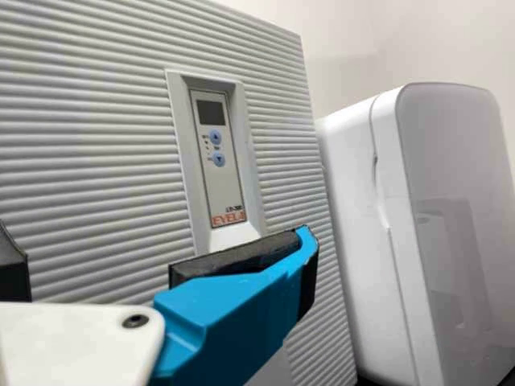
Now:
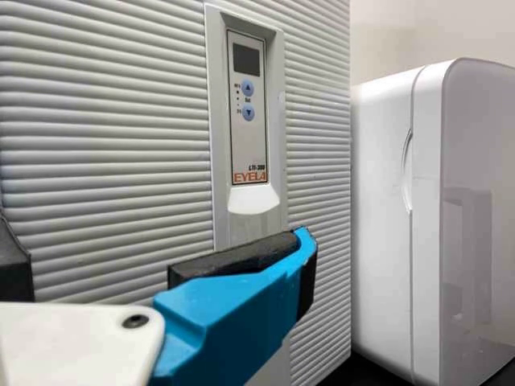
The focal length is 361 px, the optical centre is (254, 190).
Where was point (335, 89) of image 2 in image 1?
[300, 125]
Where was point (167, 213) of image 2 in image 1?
[151, 264]
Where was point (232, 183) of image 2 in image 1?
[212, 227]
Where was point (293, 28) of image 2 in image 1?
[251, 78]
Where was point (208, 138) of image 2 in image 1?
[182, 189]
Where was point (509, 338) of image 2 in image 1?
[509, 340]
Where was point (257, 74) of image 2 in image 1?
[223, 123]
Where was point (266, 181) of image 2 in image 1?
[245, 220]
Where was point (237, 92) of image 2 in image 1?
[206, 142]
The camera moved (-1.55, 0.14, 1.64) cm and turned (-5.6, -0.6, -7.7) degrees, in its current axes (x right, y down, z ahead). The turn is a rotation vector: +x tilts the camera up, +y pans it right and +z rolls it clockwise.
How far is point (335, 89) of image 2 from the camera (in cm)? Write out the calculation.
Match in image 1: (300, 125)
Lens distortion: small
With the camera's turn undone = (300, 125) rotated by (5.6, 0.6, 7.7) degrees = (316, 95)
Shift in x = 316 − 335 = -19 px
Pixels from centre = 316 − 254 = 62 px
Depth = (focal length × move right − pixels from centre × move ahead) / shift = (361 × (-1.55) − 62 × 1.64) / (-19) = (-559.55 − 101.68) / (-19) = -661.23 / (-19) = 34.8 cm
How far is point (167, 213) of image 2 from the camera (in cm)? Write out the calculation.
Match in image 1: (151, 264)
Lens distortion: small
With the camera's turn undone = (151, 264) rotated by (5.6, 0.6, 7.7) degrees = (150, 214)
Shift in x = 150 − 167 = -17 px
Pixels from centre = 150 − 254 = -104 px
Depth = (focal length × move right − pixels from centre × move ahead) / shift = (361 × (-1.55) − (-104) × 1.64) / (-17) = (-559.55 − (-170.56)) / (-17) = -388.99 / (-17) = 22.9 cm
